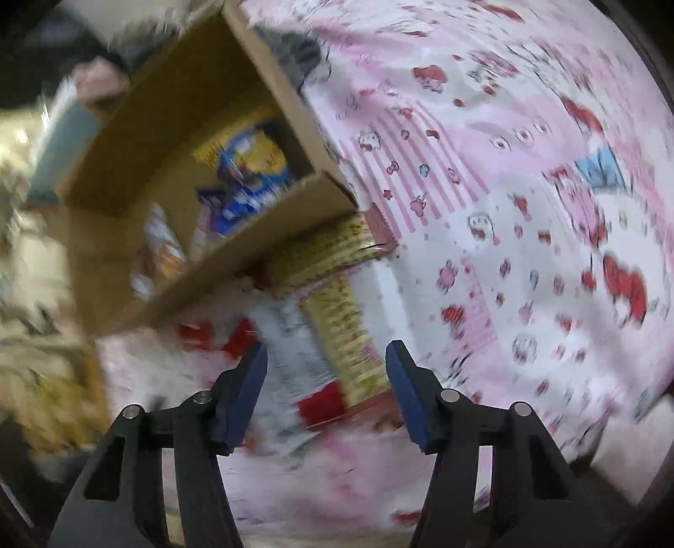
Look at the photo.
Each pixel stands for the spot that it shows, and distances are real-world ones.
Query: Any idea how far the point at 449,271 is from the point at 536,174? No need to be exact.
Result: Around 10 centimeters
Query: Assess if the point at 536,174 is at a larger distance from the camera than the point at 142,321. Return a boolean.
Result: False
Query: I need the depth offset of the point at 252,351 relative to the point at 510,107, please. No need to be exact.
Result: Around -2 centimeters
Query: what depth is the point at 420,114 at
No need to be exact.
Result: Around 16 centimeters
